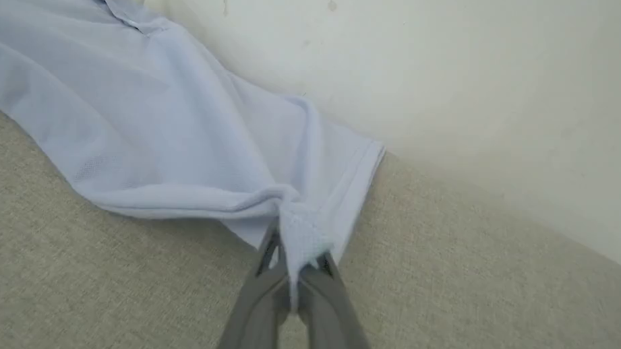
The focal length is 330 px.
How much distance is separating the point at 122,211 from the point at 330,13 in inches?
11.11

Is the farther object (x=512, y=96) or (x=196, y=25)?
(x=196, y=25)

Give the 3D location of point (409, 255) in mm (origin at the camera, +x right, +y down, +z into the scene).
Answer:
(66, 54, 225)

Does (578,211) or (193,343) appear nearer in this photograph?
(193,343)

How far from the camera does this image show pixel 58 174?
17.9 cm

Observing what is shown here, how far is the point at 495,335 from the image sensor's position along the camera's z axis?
20.1 centimetres

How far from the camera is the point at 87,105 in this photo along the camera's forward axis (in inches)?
8.40

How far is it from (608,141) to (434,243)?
23.9cm

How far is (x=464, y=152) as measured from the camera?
0.397m

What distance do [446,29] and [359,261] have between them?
0.795 feet

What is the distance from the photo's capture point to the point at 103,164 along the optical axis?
0.186 m

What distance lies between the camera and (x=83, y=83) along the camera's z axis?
0.231 m

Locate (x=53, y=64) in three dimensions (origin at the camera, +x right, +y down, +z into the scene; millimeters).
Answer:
(-185, -80, 228)

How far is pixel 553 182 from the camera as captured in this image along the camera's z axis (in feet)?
1.253

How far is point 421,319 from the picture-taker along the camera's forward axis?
0.193 metres

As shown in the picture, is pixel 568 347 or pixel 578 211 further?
pixel 578 211

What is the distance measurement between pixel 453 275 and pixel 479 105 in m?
0.208
